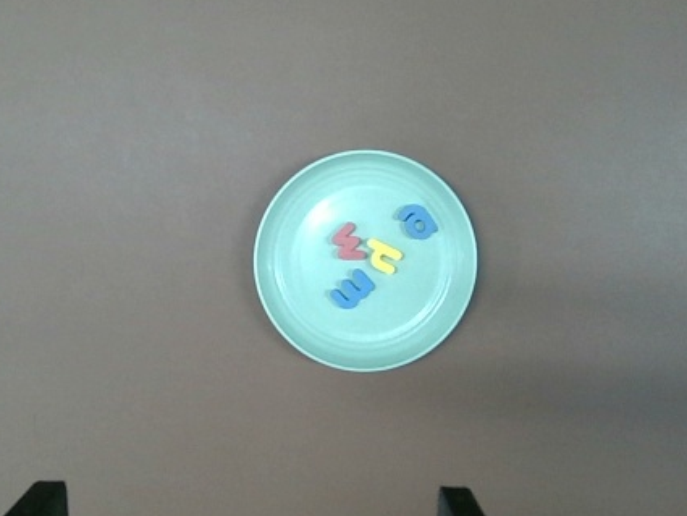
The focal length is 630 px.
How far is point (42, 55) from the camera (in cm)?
59.4
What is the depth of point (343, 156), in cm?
55.8
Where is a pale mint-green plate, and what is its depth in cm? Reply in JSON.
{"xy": [377, 191], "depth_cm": 57.5}
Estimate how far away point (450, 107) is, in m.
0.567
